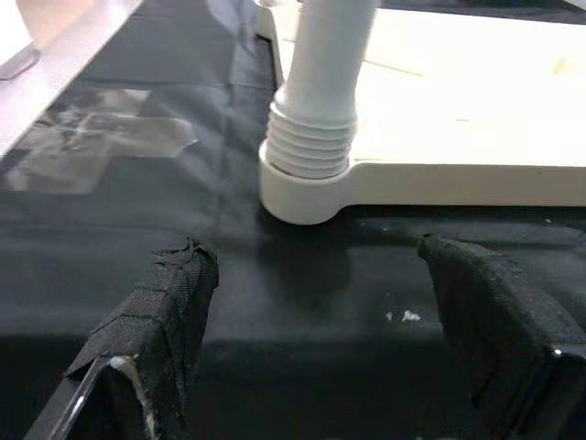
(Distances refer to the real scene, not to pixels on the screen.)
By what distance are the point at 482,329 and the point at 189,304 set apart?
6.1 cm

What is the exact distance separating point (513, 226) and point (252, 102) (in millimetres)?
236

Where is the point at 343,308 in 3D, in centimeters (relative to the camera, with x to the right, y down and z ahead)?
(2.4, 4.5, 19.2)

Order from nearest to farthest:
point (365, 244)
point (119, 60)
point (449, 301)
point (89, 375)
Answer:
point (89, 375) → point (449, 301) → point (365, 244) → point (119, 60)

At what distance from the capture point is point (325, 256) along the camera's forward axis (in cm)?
21.3

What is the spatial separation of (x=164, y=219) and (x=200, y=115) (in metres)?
0.126

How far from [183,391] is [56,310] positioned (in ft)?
0.434

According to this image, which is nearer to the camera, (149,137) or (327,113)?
(327,113)

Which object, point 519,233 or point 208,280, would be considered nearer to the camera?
point 208,280

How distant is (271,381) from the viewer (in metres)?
0.171

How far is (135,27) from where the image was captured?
431mm

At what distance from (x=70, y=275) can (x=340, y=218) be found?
154 millimetres

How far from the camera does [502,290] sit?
0.072 metres

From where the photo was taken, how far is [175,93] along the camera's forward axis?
0.331 m

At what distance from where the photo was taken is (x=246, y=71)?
1.246 ft

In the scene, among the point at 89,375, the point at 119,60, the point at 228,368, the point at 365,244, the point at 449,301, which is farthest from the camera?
the point at 119,60

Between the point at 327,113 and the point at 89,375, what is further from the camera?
the point at 327,113

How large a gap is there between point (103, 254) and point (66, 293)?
0.088ft

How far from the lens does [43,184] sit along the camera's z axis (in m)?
0.230

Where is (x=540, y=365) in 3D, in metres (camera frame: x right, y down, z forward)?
(0.040, 0.024, 0.060)

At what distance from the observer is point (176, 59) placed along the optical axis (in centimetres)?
38.3

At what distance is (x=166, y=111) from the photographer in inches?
12.11

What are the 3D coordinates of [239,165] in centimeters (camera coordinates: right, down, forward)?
(-4.2, -4.0, 26.5)
